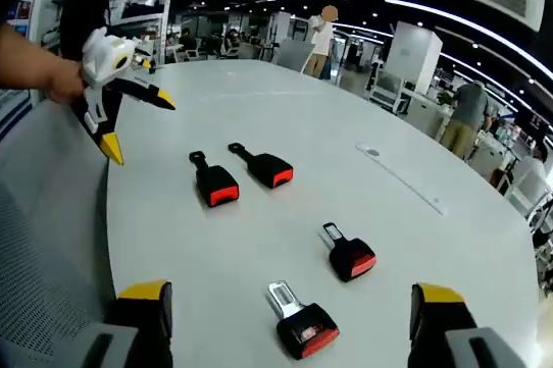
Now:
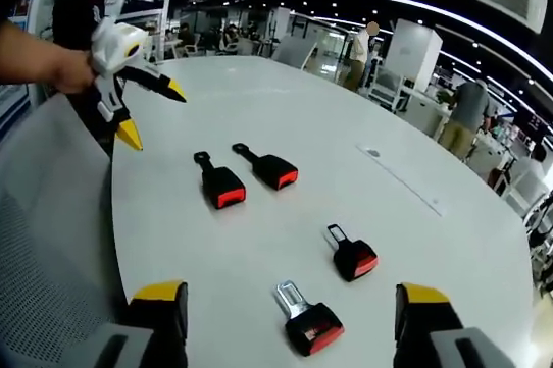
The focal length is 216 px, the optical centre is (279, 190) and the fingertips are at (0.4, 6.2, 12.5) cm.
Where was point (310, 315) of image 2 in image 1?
[303, 316]
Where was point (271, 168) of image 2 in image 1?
[266, 167]
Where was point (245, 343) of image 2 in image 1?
[235, 344]
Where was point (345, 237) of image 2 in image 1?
[341, 235]
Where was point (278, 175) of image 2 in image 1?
[272, 174]
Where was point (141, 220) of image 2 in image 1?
[134, 220]
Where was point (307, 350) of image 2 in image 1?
[299, 353]
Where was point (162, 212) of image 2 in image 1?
[155, 211]
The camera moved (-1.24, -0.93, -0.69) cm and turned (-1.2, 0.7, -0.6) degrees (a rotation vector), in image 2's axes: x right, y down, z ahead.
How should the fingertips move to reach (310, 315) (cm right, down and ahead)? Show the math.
Same point in image 1: (303, 316)
Lens distortion: too large to triangulate
Depth ~ 19.3 cm
Right of the camera ~ 3.2 cm
Down from the camera ~ 12.9 cm
Offset = (right, down, depth) - fingertips = (3.2, 12.9, 19.3) - (0.4, 6.2, 12.5) = (2.8, 6.7, 6.8) cm
Between the fingers? no
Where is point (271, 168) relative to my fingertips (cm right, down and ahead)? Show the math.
Same point in image 1: (266, 167)
Lens distortion: small
Corrected for the turn = (266, 167) rotated by (1.2, -0.7, 0.6) degrees = (264, 162)
Disparity in x = 264 - 271 = -7 px, too small to triangulate
Depth ~ 35.4 cm
Right of the camera = (x - centre x) * depth / focal length = (271 - 279) * 35.4 / 216 = -1.3 cm
Down from the camera = (y - centre y) * depth / focal length = (168 - 190) * 35.4 / 216 = -3.6 cm
Offset = (right, down, depth) - fingertips = (-1.3, -3.6, 35.4) - (0.4, 6.2, 12.5) = (-1.7, -9.8, 22.9) cm
Between the fingers? no
